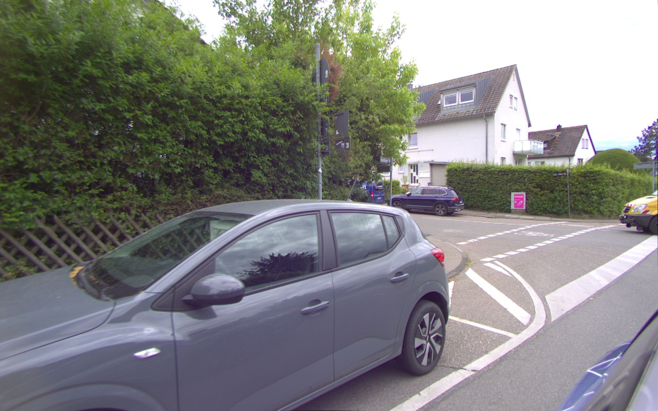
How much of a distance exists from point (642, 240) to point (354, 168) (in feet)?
32.4

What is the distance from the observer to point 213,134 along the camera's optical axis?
17.8 ft

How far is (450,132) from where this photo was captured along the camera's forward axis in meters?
29.5

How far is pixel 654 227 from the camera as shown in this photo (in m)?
14.0

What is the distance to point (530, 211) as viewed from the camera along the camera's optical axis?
2065 centimetres

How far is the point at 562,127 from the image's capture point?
51661mm

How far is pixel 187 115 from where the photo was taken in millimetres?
5314

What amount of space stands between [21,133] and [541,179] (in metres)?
23.0

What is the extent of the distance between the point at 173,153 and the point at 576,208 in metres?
22.6

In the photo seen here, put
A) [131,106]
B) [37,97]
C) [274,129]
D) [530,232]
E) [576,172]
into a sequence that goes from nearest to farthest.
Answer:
[37,97], [131,106], [274,129], [530,232], [576,172]

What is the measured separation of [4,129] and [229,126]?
2.62 m

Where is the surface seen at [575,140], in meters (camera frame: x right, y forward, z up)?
(35.58, 48.21, 8.27)

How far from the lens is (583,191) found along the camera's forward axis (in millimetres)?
20011

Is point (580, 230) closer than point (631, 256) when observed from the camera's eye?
No

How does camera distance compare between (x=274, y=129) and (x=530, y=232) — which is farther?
(x=530, y=232)

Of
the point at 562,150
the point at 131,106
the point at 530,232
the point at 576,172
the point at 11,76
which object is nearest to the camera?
the point at 11,76

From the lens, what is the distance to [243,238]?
3.46 metres

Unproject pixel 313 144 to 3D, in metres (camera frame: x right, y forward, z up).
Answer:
(-0.24, 7.26, 1.18)

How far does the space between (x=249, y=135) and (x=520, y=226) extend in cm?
1359

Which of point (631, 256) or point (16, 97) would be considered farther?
point (631, 256)

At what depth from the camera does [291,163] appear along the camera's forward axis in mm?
6721

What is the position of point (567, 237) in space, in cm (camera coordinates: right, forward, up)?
(841, 1178, -120)

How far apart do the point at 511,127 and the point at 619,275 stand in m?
26.6
